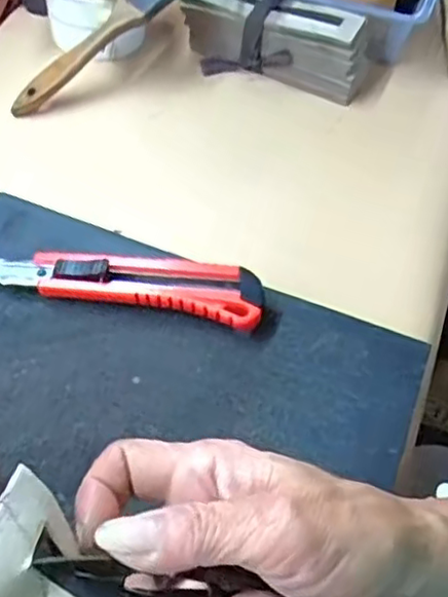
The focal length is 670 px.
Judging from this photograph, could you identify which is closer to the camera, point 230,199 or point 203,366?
point 203,366

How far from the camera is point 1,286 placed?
38.7cm

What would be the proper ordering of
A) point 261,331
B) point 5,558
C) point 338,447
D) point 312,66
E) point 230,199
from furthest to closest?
point 230,199 → point 312,66 → point 261,331 → point 338,447 → point 5,558

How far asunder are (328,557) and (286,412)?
0.152 meters

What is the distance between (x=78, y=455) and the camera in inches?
13.26

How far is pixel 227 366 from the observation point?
1.217 ft

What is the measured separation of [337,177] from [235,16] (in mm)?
166

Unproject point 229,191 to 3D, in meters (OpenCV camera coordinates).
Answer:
(0.005, -0.097, 0.603)

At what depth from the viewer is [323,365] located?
14.60 inches

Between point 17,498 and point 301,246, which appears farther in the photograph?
point 301,246

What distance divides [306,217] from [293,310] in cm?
24.3

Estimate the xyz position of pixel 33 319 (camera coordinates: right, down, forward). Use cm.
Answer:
(-10.7, 1.1, 38.3)

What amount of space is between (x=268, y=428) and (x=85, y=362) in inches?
4.14

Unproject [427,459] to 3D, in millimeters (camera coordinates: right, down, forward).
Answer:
(266, 209, 885)

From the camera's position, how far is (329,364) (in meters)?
0.372

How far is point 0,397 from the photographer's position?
1.170 feet

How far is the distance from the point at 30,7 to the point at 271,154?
0.903 feet

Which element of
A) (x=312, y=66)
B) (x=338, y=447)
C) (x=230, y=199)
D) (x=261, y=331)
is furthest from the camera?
(x=230, y=199)

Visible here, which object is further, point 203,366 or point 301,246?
point 301,246

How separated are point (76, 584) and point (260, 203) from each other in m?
0.452

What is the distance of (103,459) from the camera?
0.238m

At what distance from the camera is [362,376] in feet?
1.203

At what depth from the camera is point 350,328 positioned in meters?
0.389
